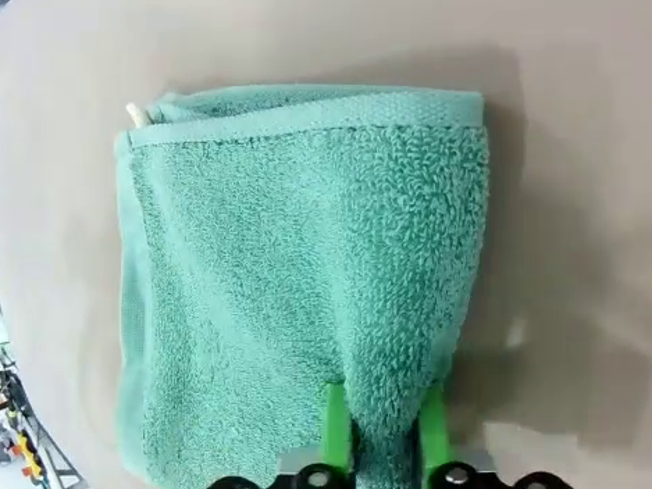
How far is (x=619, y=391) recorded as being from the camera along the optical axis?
0.365 ft

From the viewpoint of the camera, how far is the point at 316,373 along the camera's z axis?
0.159 meters

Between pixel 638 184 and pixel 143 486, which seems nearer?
pixel 638 184

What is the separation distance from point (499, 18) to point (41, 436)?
195.3 cm

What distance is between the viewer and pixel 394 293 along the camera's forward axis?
13.0 cm

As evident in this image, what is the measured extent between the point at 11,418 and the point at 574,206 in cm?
233.6

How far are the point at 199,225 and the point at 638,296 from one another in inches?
5.43

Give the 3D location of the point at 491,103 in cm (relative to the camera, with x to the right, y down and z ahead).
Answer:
(4.2, -3.7, 12.1)

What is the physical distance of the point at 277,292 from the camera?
0.526ft

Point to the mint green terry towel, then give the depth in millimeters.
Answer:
(295, 303), 158 millimeters

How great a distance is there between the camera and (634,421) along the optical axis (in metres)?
0.109

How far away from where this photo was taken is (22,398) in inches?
64.47

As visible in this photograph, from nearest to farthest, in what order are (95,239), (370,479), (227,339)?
1. (370,479)
2. (227,339)
3. (95,239)

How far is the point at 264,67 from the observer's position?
0.564 feet

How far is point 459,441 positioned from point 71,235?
0.314 meters

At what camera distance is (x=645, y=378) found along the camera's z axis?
0.106 metres

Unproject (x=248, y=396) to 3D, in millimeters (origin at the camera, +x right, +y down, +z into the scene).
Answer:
(-30, 56, 181)

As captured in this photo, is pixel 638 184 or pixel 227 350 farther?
pixel 227 350
